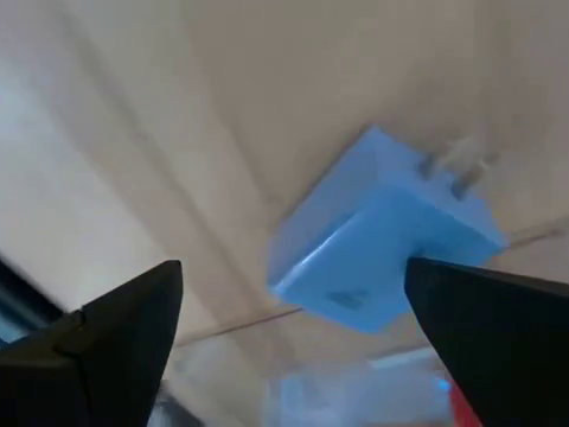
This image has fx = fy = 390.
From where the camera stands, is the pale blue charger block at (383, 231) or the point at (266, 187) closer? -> The pale blue charger block at (383, 231)
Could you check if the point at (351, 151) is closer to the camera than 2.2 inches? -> Nope
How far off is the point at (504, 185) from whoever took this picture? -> 5.2 inches
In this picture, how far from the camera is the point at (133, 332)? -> 3.0 inches
